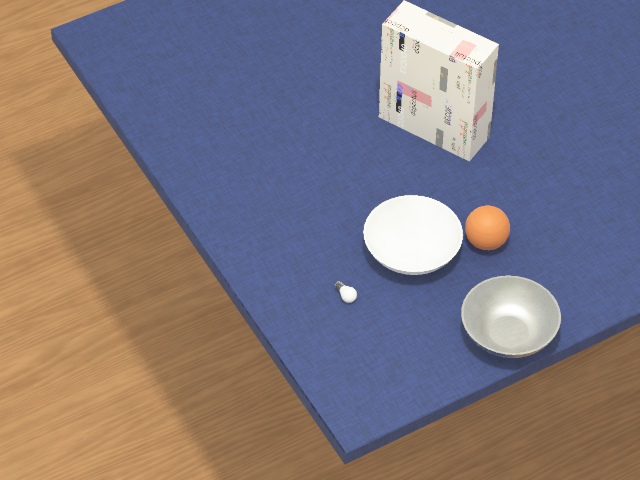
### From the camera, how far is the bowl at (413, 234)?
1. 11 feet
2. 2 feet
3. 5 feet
1

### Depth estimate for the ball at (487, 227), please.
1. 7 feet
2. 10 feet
2

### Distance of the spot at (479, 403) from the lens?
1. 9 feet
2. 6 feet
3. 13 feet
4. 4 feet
3

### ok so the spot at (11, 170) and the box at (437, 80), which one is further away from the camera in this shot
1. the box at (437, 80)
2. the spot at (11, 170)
2

